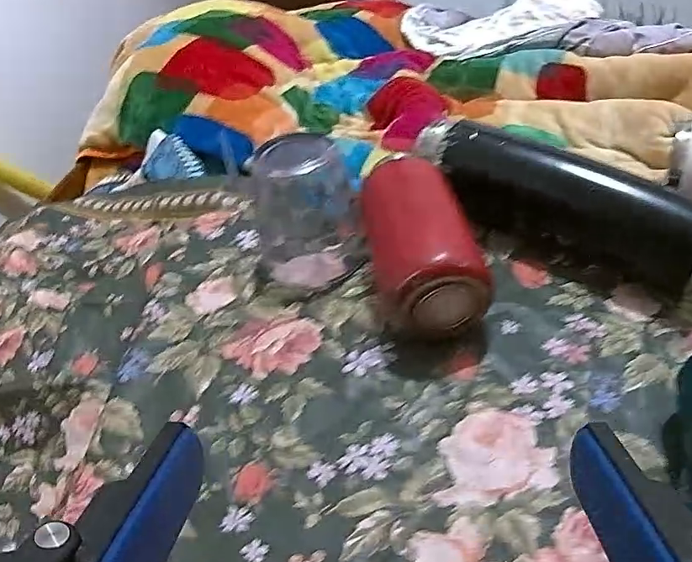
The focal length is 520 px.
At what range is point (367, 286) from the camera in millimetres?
317

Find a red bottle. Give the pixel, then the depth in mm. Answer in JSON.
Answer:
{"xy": [427, 253], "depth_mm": 246}

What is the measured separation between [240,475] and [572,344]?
0.184m

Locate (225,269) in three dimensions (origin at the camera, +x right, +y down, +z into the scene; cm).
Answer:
(-8.2, -0.8, 34.7)

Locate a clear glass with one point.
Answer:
[298,221]

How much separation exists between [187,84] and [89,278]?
13.68 inches

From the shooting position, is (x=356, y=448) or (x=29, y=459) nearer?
(x=356, y=448)

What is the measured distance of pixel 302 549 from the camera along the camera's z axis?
20.0 centimetres

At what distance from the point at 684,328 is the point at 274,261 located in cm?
25.2

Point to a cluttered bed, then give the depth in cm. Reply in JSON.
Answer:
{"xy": [469, 76], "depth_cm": 73.8}

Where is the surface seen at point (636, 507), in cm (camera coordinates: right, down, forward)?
(5.0, 4.0, 7.4)

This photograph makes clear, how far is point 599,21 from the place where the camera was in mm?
726

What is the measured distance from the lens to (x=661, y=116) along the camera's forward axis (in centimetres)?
55.8

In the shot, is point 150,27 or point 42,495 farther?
point 150,27

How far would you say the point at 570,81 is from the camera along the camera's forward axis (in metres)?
0.675

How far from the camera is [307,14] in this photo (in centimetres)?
98.0

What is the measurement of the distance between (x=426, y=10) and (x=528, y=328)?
90.2cm

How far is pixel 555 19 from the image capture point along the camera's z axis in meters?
0.791

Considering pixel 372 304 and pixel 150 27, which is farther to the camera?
pixel 150 27

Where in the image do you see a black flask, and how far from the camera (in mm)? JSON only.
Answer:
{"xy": [572, 199], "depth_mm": 279}

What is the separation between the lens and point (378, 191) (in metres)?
0.292
